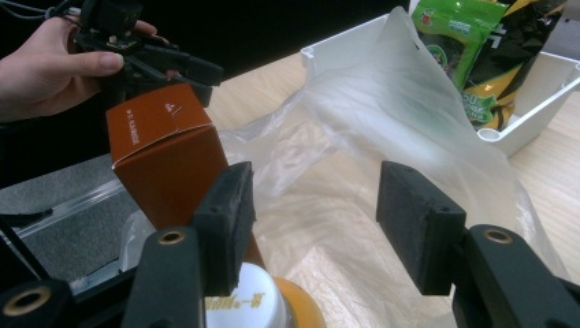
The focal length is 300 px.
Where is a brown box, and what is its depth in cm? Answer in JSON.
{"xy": [167, 157], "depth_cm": 13.7}
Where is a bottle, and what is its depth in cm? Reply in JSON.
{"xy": [249, 301], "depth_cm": 9.8}
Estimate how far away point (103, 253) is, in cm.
113.0
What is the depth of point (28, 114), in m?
0.310
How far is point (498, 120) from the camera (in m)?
0.348
